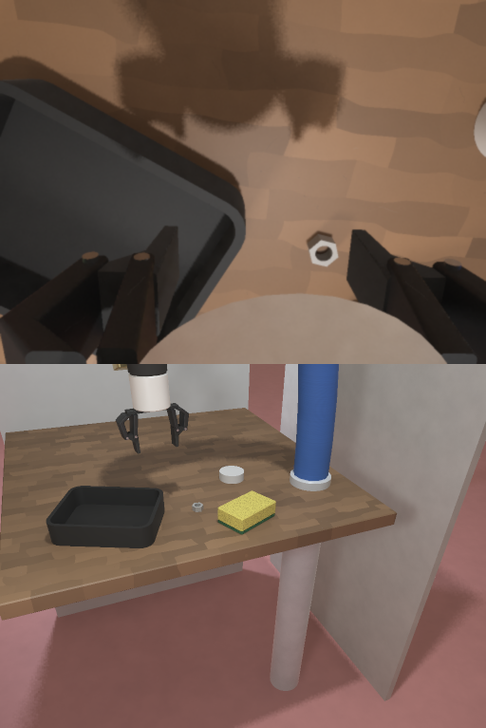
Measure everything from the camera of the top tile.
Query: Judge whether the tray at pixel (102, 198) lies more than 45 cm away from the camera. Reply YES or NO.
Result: NO.
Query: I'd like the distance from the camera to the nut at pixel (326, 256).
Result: 26.0 cm.
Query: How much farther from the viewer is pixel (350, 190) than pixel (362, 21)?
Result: 3.4 cm.
